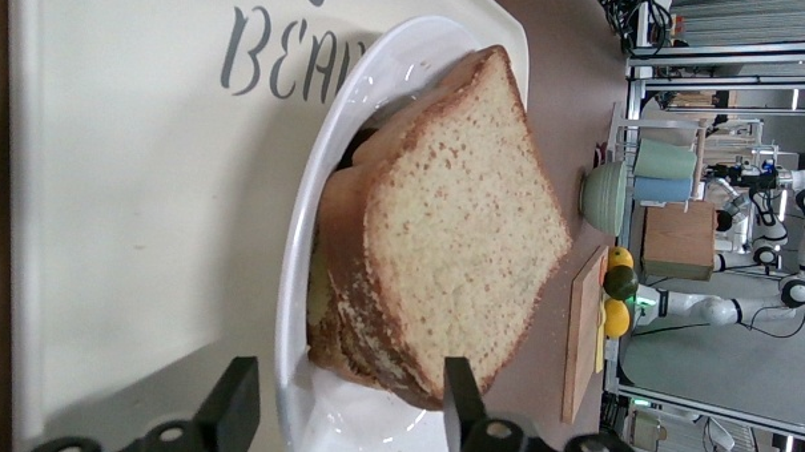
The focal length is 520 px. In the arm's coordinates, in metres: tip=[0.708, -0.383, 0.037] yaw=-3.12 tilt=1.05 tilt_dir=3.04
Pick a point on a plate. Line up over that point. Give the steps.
Plate: pixel (354, 436)
Where the gripper would land: (303, 366)
Offset right in the picture ≈ 0.043 m
Offset up in the picture ≈ -0.059 m
Picture right, in the arm's axes = (cos(yaw), sin(yaw)) = (cos(-3.12), sin(-3.12)) = (-1.000, -0.022)
Picture up, in the arm's axes = (-sin(yaw), cos(yaw)) = (0.022, -1.000)
Move = offset right * picture right + offset up * picture up = 0.043 * (-1.000, -0.022) + (-0.059) * (0.022, -1.000) = (-0.044, 0.058) m
Goal = tip + move = (0.708, -0.383) + (-0.044, 0.058) = (0.664, -0.325) m
Distance to move = sqrt((-0.044)^2 + 0.058^2) = 0.073 m
Already lined up (within 0.02 m)? 0.073 >= 0.02, so no
